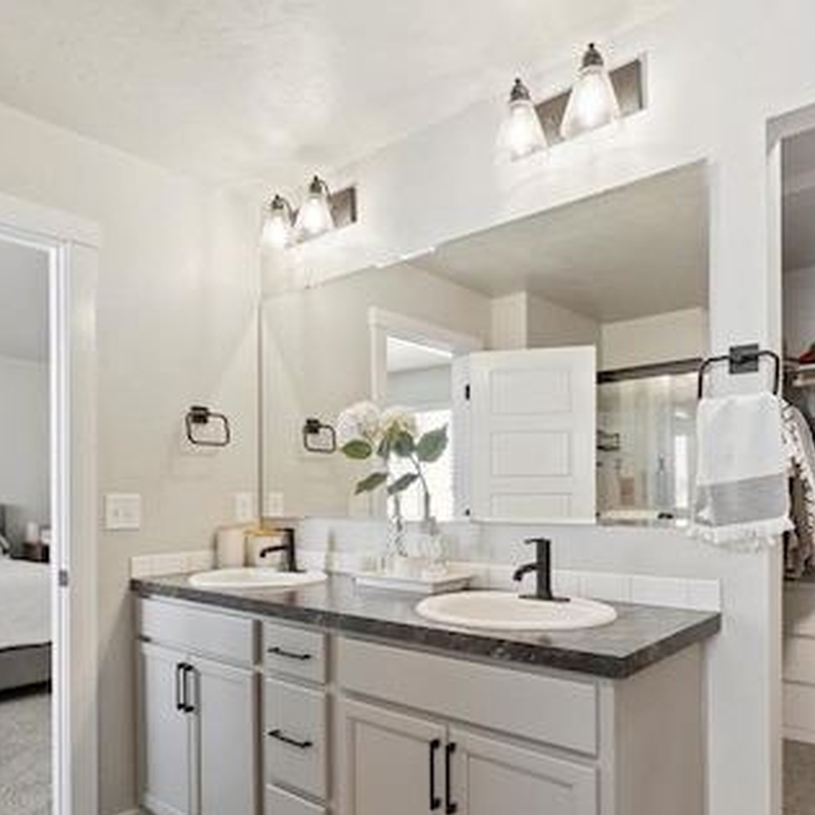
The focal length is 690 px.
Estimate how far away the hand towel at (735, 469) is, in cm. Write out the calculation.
Endpoints: (739, 393), (741, 546)
Physical size ≈ 35.0 cm
Apparent size = sqrt((741 - 739)^2 + (546 - 393)^2) = 153 px
Distance = focal length * physical size / apparent size = 690 * 35.0 / 153 = 157.8 cm
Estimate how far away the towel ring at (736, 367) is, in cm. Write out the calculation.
Endpoints: (697, 370), (782, 369)
Physical size ≈ 19.7 cm
Apparent size = sqrt((782 - 697)^2 + (370 - 369)^2) = 85 px
Distance = focal length * physical size / apparent size = 690 * 19.7 / 85 = 159.9 cm
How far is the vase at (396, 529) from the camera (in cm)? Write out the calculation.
Endpoints: (398, 494), (392, 571)
Physical size ≈ 25.3 cm
Apparent size = sqrt((398 - 392)^2 + (571 - 494)^2) = 77 px
Distance = focal length * physical size / apparent size = 690 * 25.3 / 77 = 226.7 cm
